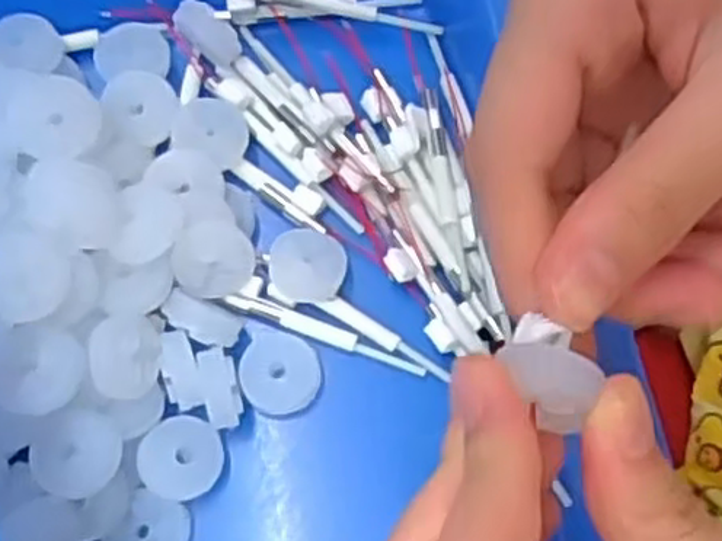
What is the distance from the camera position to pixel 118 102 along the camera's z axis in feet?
0.897

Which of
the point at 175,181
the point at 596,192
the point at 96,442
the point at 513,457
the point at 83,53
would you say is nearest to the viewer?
the point at 513,457

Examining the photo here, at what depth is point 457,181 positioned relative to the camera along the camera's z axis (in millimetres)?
266

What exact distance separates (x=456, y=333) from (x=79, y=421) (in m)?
0.096

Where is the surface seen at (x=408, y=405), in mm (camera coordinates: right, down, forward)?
(13, 36, 257)

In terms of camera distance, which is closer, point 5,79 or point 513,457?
point 513,457

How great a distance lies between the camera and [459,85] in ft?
0.912

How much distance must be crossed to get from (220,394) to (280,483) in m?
0.028

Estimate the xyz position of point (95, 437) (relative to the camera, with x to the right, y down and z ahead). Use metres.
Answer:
(-0.064, 0.040, 0.235)

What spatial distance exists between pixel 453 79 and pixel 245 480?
12.5 cm

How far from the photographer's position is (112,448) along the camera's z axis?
0.777ft

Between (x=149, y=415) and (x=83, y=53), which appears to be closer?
(x=149, y=415)

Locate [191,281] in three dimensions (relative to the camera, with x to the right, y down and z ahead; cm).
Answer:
(-4.4, 0.3, 25.2)

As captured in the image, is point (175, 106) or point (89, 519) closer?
point (89, 519)

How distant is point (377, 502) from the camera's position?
0.252 meters

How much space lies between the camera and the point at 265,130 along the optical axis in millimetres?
278

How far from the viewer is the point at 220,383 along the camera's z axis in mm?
248

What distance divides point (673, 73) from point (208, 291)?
132 millimetres

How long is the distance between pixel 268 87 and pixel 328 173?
0.032 m

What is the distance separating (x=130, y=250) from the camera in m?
0.240

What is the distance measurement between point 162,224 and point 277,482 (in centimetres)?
7.2

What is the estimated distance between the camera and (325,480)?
253 mm

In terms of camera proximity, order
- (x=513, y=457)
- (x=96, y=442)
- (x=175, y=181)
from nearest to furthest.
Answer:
(x=513, y=457), (x=96, y=442), (x=175, y=181)
